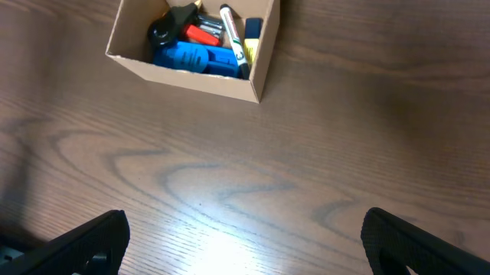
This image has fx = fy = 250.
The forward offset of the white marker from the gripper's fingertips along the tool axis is 33.2 centimetres.
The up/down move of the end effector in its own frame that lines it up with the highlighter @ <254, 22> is 7.3 centimetres up.
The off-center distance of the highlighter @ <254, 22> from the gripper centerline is 1.5 centimetres to the right.
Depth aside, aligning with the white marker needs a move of 3.0 centimetres to the left and 8.4 centimetres up.
